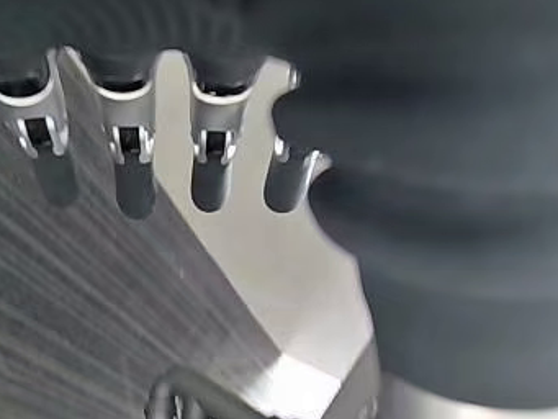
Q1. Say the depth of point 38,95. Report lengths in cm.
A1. 12.2cm

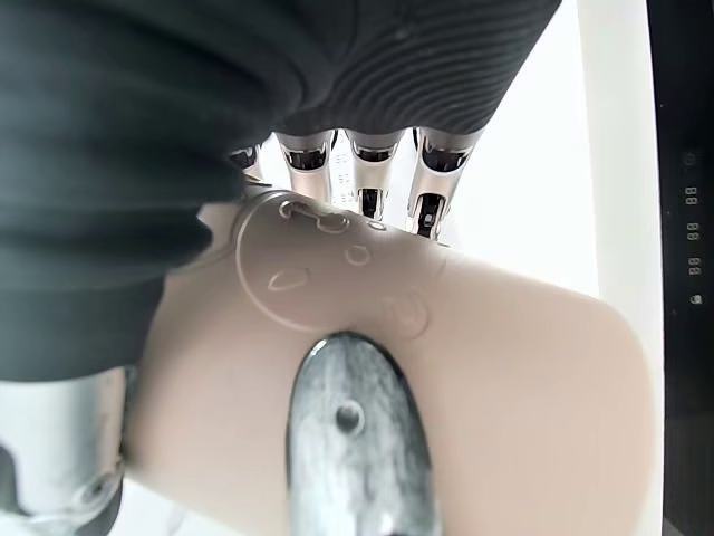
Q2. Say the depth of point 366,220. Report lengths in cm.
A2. 9.3cm

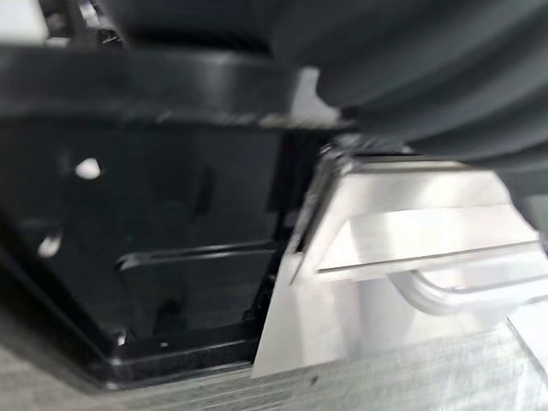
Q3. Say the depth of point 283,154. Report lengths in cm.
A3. 11.3cm

